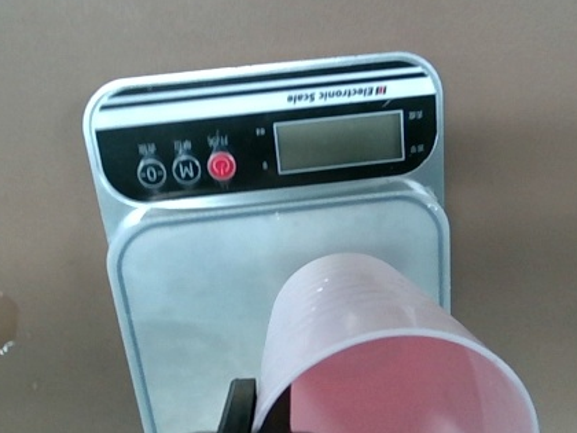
the point at (463, 318) vs the point at (146, 289) closest	The point at (146, 289).
depth excess of the point at (548, 334) over the pink cup at (399, 396)	7.9 centimeters.
the point at (465, 19) distance from the pink cup at (399, 396)	16.1 centimeters.
depth of the small kitchen scale at (193, 287)	22.4 centimeters.
true distance the point at (184, 382) to the point at (548, 334)	19.4 centimeters.
range to the point at (265, 160)	22.3 centimeters.
the point at (184, 382) camera distance	23.8 centimeters.
